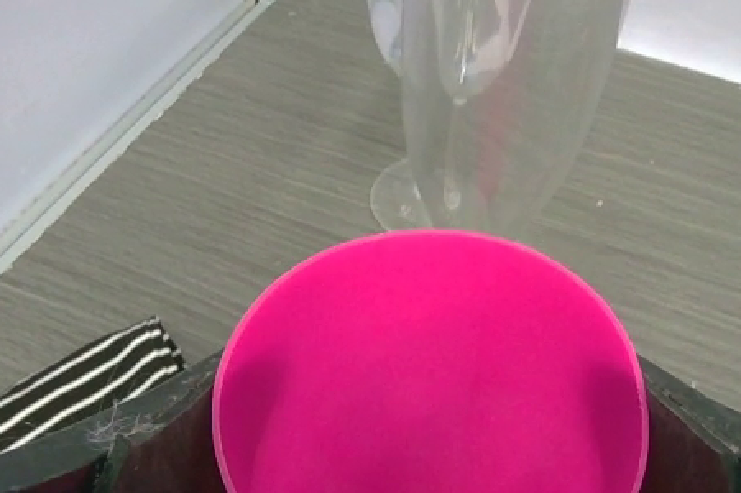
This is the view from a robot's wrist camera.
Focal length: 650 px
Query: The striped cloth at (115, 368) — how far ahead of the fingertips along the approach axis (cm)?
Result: About 6.5 centimeters
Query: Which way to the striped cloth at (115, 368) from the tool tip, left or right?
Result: Left
